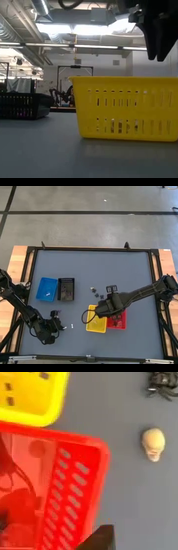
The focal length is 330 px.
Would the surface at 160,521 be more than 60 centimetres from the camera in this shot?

No

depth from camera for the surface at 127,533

25.5 centimetres

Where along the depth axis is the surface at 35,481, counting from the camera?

22.0 centimetres

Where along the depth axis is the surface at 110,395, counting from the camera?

21.9 centimetres

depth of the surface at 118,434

22.9 centimetres

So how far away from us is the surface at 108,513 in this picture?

24.5 centimetres

